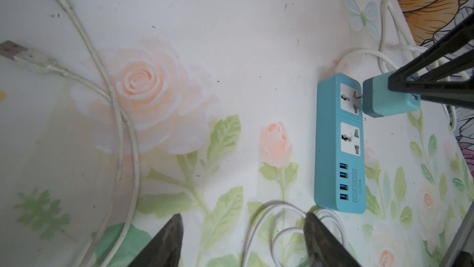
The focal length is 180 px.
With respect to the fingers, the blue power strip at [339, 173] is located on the right.
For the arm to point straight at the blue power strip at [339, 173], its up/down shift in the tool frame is 4.8 centimetres down.
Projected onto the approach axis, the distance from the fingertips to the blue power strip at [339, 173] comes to 9.2 centimetres.
